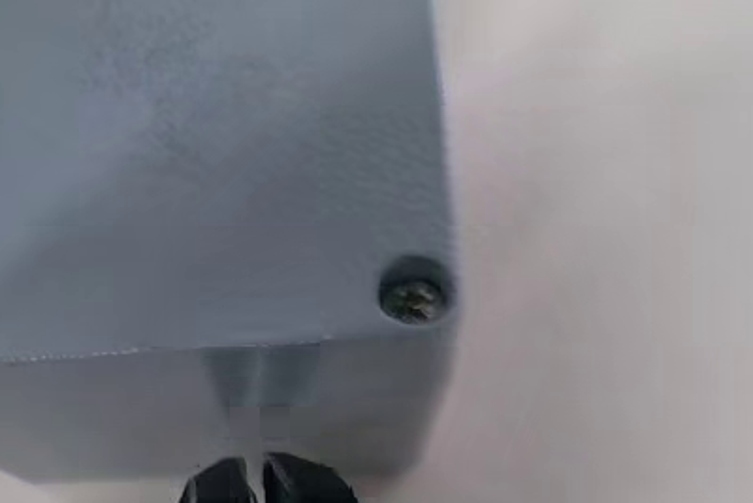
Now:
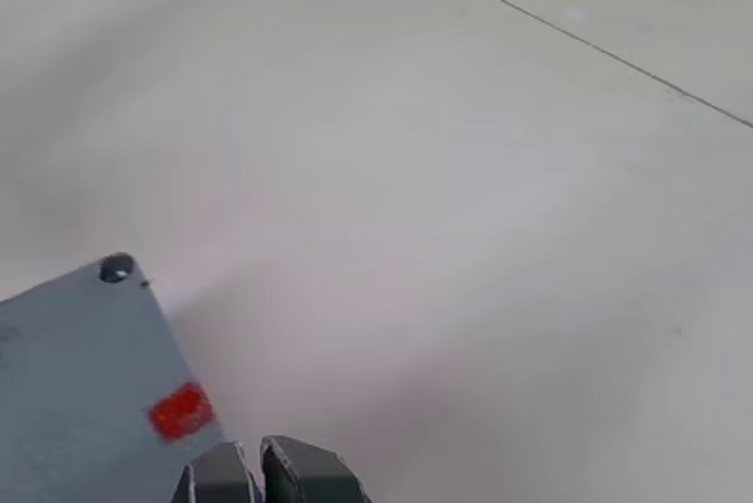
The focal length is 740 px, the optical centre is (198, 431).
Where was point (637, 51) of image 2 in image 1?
out of view
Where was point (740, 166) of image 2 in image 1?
out of view
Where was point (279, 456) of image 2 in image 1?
on the gripper
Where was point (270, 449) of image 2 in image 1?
on the gripper
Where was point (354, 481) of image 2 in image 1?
on the gripper
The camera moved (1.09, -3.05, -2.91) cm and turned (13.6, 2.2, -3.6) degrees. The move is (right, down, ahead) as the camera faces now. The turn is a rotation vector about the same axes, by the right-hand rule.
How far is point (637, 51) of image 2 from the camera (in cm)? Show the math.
Match in image 1: out of view, so can't triangulate
Estimated depth ≈ 22.7 cm
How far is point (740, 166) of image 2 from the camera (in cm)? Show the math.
Match in image 1: out of view, so can't triangulate
Estimated depth ≈ 19.8 cm
